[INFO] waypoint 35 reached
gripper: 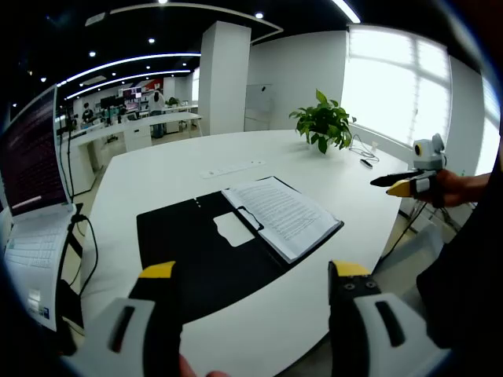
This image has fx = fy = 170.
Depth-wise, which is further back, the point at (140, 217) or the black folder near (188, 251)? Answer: the point at (140, 217)
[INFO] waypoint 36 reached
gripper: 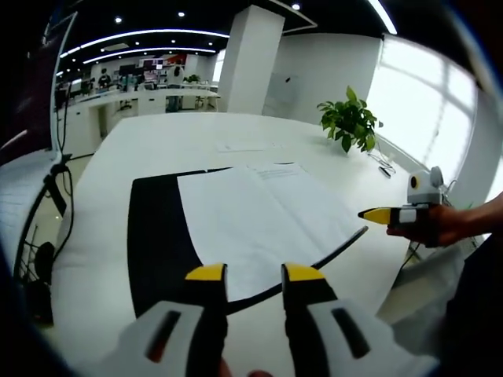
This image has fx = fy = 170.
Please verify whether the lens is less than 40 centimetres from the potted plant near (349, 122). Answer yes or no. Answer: no
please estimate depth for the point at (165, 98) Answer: 171.2 centimetres
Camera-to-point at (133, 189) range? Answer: 29.2 centimetres
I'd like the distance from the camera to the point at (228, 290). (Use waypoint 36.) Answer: 18.5 centimetres
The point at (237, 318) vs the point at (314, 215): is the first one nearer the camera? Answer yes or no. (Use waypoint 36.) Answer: yes
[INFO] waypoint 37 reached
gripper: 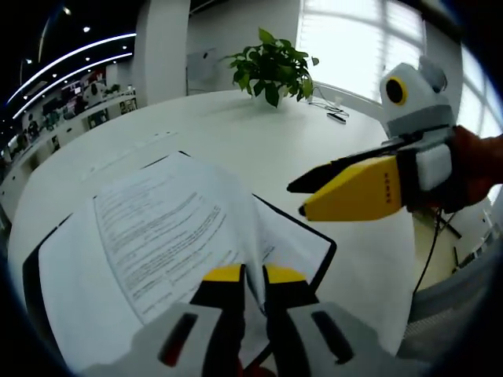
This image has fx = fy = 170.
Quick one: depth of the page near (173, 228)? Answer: 16.2 centimetres
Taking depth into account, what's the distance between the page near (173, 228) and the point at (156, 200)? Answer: 5.7 centimetres
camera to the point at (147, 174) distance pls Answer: 23.2 centimetres
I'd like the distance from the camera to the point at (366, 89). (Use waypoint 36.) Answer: 172.8 centimetres
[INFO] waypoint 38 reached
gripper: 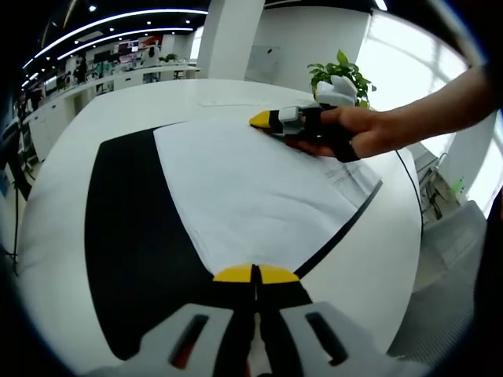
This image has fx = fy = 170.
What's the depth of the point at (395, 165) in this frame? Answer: 44.4 centimetres
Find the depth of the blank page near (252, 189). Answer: 18.2 centimetres
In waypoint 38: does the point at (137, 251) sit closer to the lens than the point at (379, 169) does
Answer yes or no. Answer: yes
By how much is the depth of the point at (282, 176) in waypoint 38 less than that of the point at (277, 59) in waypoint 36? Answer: 271.1 centimetres
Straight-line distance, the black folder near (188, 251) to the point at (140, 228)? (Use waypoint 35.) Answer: 15.8 centimetres
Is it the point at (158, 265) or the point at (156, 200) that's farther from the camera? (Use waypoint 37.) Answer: the point at (156, 200)
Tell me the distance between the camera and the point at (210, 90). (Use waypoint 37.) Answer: 266.2 centimetres
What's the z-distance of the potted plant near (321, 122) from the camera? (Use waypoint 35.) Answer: 85.3 centimetres
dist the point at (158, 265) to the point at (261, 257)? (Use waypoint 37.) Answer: 9.9 centimetres
